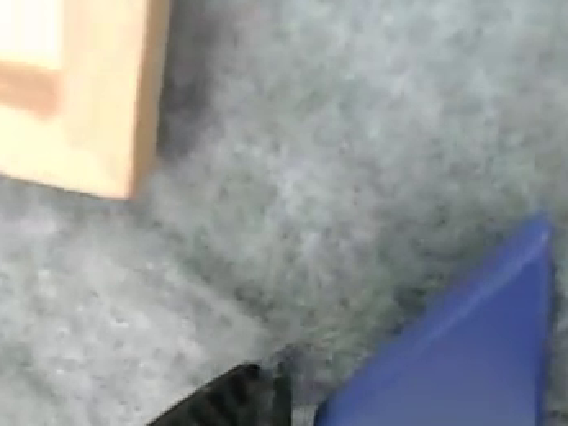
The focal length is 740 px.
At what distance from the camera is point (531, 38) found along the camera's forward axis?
9.3 cm

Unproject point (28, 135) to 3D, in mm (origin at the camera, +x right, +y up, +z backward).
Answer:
(-32, 10, -98)

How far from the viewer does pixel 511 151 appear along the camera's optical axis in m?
0.099

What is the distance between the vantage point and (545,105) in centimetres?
9.6

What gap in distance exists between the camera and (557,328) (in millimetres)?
110

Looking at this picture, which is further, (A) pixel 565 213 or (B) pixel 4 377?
(B) pixel 4 377

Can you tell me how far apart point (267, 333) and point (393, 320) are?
21mm

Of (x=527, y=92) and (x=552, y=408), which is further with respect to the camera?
(x=552, y=408)

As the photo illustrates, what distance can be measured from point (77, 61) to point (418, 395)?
0.222 feet

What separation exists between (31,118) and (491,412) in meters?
0.078

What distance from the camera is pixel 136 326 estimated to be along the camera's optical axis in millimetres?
122

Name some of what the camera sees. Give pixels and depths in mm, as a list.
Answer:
- blue triangle (457, 390): 110 mm

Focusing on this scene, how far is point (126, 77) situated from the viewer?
3.64 inches

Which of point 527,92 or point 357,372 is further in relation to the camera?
point 357,372

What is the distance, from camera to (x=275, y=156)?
0.346 ft

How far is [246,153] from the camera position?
0.106 metres

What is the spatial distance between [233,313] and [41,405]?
0.041 meters

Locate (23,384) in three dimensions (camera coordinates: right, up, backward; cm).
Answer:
(-4.5, -3.0, -13.1)
